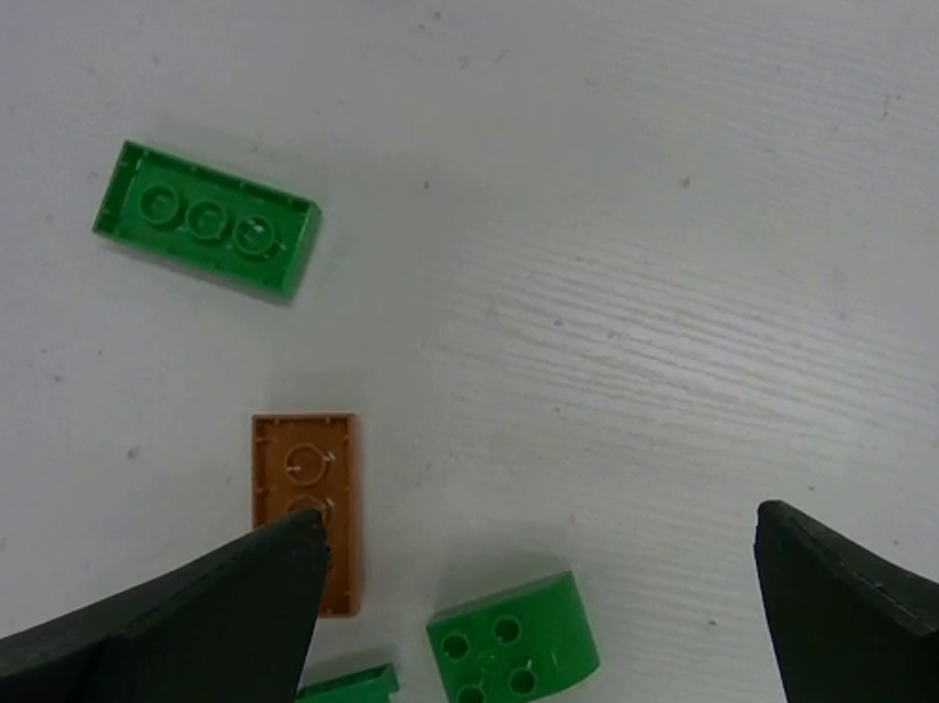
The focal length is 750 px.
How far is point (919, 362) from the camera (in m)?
0.252
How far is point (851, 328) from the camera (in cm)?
25.1
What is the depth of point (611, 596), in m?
0.245
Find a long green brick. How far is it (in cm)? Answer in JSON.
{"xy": [242, 230], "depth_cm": 23.7}
